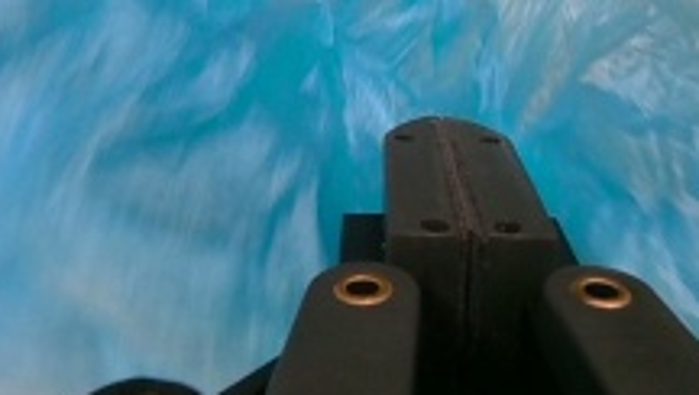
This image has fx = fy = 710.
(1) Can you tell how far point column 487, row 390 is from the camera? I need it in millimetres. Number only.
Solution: 81
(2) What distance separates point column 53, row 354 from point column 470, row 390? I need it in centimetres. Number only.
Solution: 5.7
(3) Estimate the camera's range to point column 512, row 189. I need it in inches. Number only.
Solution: 3.5
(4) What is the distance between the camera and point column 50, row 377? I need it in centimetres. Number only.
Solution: 9.8
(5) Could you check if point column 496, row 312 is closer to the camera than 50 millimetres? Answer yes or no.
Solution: no
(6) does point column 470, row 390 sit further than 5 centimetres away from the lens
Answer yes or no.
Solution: yes
